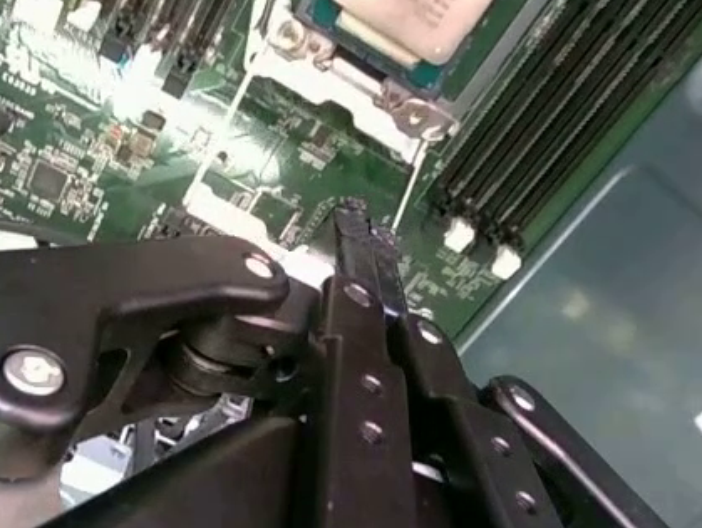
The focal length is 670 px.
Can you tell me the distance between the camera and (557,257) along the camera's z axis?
24.1cm

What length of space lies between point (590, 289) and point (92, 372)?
0.580 feet

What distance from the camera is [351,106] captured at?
0.212m

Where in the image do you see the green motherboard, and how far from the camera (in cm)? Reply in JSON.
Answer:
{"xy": [66, 121], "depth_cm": 21.9}

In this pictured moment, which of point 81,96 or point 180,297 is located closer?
point 180,297

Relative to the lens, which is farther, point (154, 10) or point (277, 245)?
point (277, 245)

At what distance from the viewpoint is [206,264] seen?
0.106m

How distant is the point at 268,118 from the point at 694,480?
6.24 inches

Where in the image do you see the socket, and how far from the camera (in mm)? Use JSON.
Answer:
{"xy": [345, 77], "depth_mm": 211}

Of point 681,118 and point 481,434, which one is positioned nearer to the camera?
point 481,434

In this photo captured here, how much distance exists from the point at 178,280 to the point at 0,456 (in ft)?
0.127

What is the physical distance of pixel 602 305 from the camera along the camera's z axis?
207 millimetres

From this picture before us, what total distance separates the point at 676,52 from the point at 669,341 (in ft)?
0.319

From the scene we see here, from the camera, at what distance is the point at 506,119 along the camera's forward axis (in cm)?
22.5

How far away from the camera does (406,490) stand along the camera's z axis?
7.6cm

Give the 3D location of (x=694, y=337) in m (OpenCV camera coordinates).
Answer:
(0.086, 0.019, 0.171)

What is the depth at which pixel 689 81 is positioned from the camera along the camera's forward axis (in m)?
0.223

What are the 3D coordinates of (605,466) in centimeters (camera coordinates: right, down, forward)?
(4.2, 3.4, 11.2)

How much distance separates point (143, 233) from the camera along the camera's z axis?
240 mm
